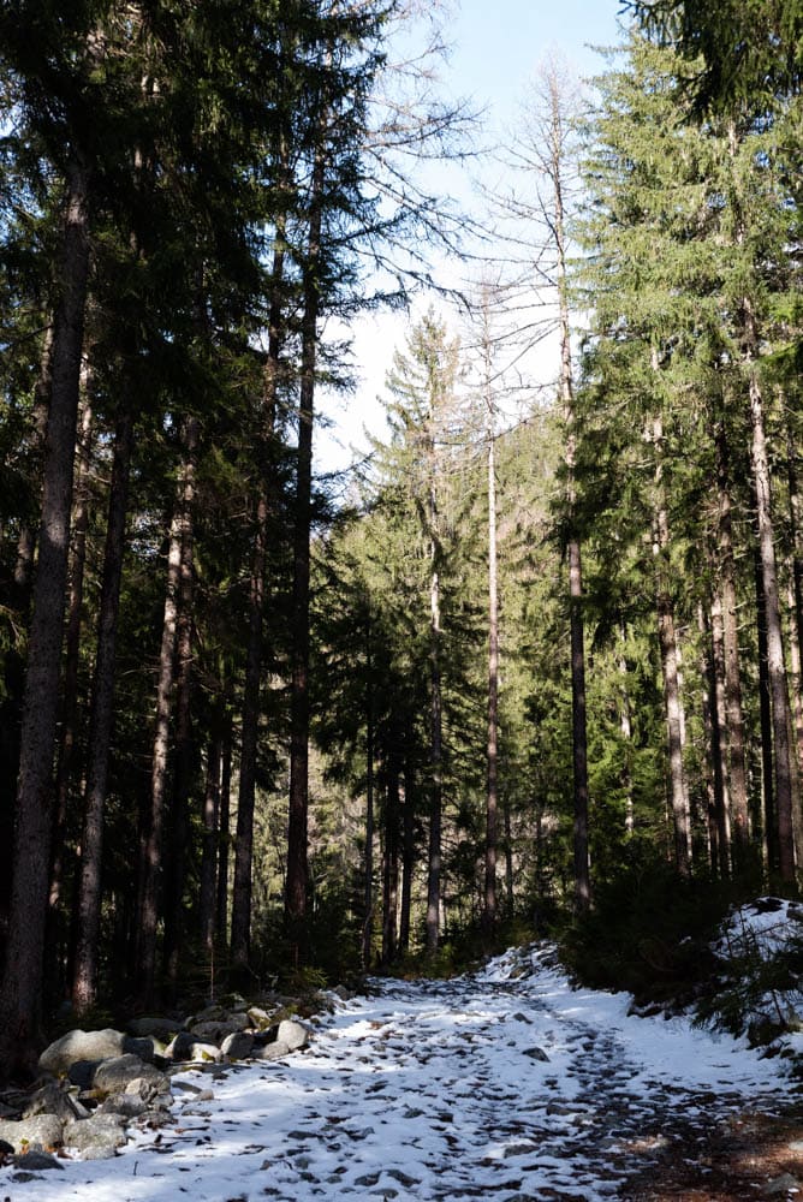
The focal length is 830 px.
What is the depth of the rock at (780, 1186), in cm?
438.3
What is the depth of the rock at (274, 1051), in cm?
846.5
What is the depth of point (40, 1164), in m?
4.91
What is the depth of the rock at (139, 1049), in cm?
783.6
